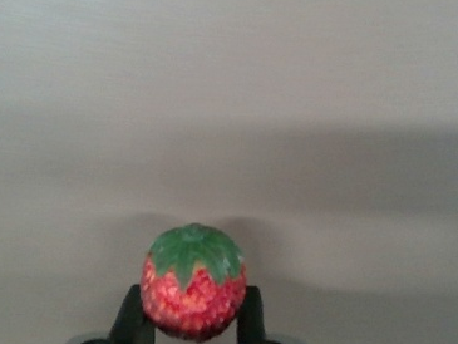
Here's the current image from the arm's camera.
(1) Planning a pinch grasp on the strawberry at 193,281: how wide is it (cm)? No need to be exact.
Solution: 3 centimetres
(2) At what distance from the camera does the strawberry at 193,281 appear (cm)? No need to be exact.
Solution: 13 centimetres
